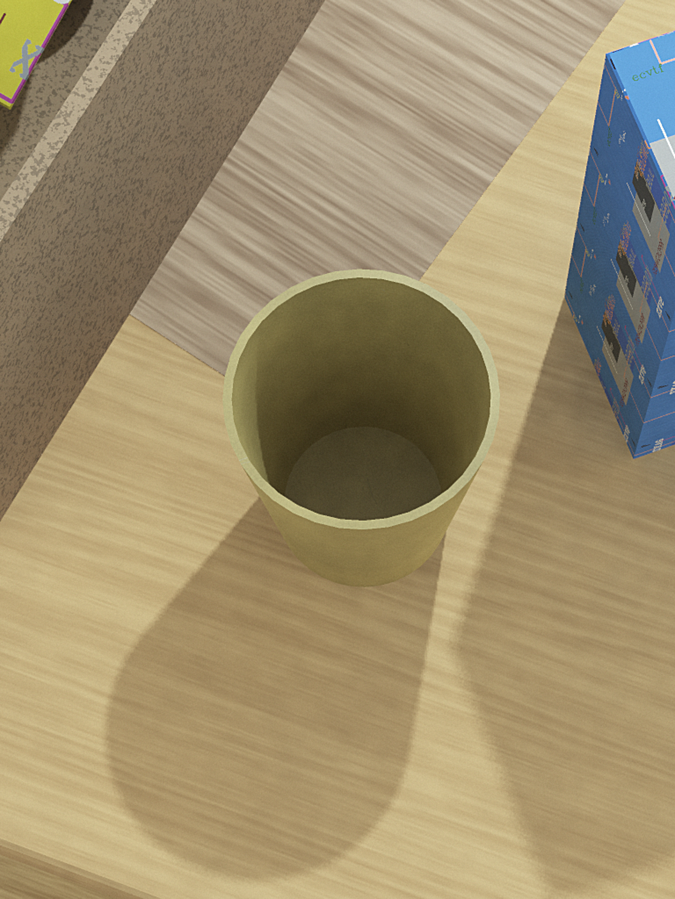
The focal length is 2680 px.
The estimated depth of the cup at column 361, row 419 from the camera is 98.7 cm.
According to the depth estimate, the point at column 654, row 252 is 85.1 cm from the camera.
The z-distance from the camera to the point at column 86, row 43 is 104.7 cm.
